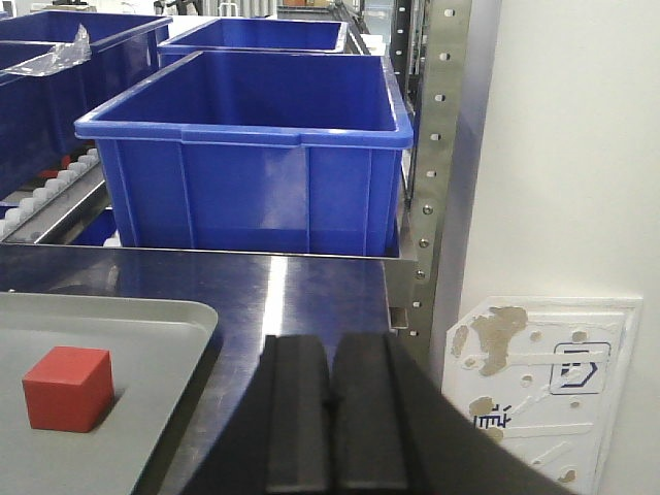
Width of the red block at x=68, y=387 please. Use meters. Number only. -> 0.052
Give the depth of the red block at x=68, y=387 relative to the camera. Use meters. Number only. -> 0.291
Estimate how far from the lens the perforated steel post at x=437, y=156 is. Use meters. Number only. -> 0.674
